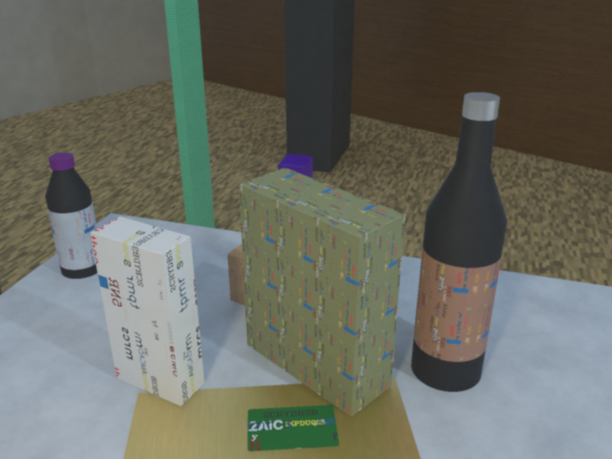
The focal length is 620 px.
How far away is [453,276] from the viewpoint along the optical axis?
0.584 m

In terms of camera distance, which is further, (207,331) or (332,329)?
(207,331)

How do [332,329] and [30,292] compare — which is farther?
[30,292]

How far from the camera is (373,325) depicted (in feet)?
1.914

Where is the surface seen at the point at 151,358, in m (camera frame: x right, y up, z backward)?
(-0.153, -0.128, -0.615)

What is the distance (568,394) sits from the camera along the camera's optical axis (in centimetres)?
64.2

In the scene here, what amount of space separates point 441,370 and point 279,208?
238 millimetres

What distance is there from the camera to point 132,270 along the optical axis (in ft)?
1.881

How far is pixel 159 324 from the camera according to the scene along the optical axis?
587mm

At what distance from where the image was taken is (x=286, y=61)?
110.37 inches

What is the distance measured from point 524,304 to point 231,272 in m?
0.373

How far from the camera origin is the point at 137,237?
57.2 centimetres

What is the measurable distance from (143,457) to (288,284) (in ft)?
0.681

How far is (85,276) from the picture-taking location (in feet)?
2.766

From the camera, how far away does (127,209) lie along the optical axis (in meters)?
2.622

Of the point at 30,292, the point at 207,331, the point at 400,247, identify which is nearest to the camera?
the point at 400,247

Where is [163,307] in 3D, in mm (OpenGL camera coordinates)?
(-132, -72, -573)

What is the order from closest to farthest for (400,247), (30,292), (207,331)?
1. (400,247)
2. (207,331)
3. (30,292)

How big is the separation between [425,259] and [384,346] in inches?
3.73

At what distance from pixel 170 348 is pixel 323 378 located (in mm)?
155

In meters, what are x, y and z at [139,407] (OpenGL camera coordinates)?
(-0.168, -0.179, -0.624)

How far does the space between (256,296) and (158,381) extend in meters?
0.132

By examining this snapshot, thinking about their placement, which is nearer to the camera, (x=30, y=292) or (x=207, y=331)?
(x=207, y=331)
